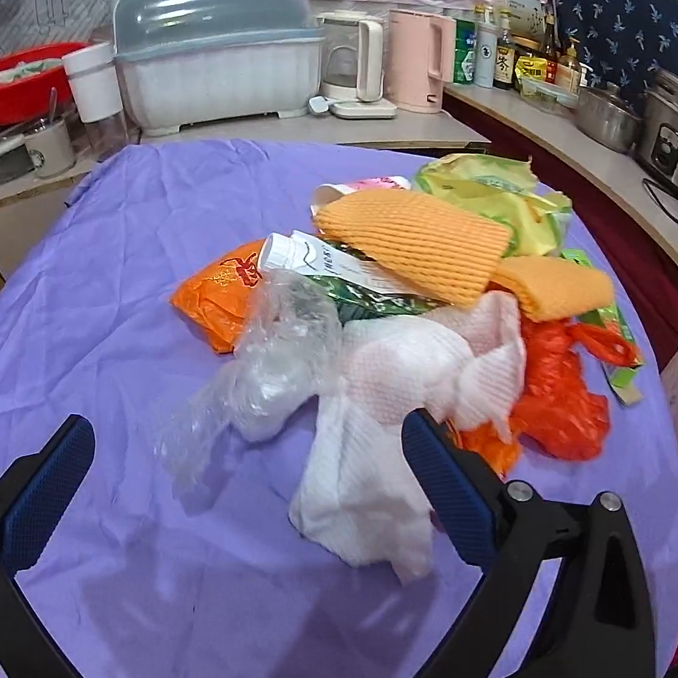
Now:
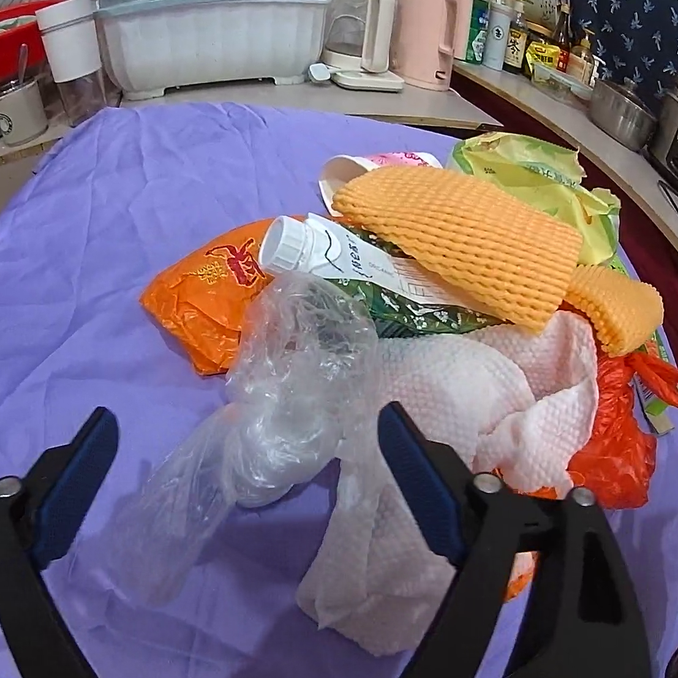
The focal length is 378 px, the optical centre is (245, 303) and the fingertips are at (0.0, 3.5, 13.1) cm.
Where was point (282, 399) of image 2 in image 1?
[270, 352]
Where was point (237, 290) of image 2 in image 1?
[243, 289]
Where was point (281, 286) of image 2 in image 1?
[270, 280]
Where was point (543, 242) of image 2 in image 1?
[474, 238]
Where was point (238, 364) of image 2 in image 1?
[242, 335]
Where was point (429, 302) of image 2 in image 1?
[388, 292]
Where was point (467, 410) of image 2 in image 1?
[414, 367]
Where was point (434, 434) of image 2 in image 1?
[388, 386]
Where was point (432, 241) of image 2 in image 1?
[386, 245]
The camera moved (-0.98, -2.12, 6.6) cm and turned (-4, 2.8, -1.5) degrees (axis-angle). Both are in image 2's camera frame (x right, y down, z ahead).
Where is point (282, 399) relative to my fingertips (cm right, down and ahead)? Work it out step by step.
In image 1: (270, 352)
Lens distortion: small
Corrected for the turn = (270, 352) rotated by (4, -2.8, 1.5) degrees = (250, 326)
Shift in y = 326 − 399 = -73 px
Pixels from centre = 326 − 303 = 23 px
Depth = (focal length × move down − pixels from centre × move ahead) / shift = (378 × (-2.12) − 23 × 6.6) / (-73) = (-801.36 − 151.8) / (-73) = -953.16 / (-73) = 13.1 cm
Right of the camera = (x − centre x) × depth / focal length = (282 − 245) × 13.1 / 378 = 1.3 cm
Down from the camera = (y − centre y) × depth / focal length = (399 − 303) × 13.1 / 378 = 3.3 cm
Offset = (right, down, depth) − fingertips = (1.3, 3.3, 13.1) − (0.0, 3.5, 13.1) = (1.3, -0.2, 0.0) cm
Between the fingers? yes
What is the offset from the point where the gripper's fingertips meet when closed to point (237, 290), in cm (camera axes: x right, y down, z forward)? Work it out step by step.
In image 1: (243, 289)
Lens distortion: small
Corrected for the turn = (243, 289) rotated by (4, -2.8, 1.5) degrees = (225, 262)
Shift in y = 262 − 290 = -28 px
Pixels from centre = 262 − 303 = -41 px
Depth = (focal length × move down − pixels from centre × move ahead) / shift = (378 × (-2.12) − (-41) × 6.6) / (-28) = (-801.36 − (-270.6)) / (-28) = -530.76 / (-28) = 19.0 cm
Right of the camera = (x − centre x) × depth / focal length = (237 − 245) × 19.0 / 378 = -0.4 cm
Down from the camera = (y − centre y) × depth / focal length = (290 − 303) × 19.0 / 378 = -0.7 cm
Offset = (right, down, depth) − fingertips = (-0.4, -0.7, 19.0) − (0.0, 3.5, 13.1) = (-0.4, -4.2, 5.9) cm
Between the fingers? no
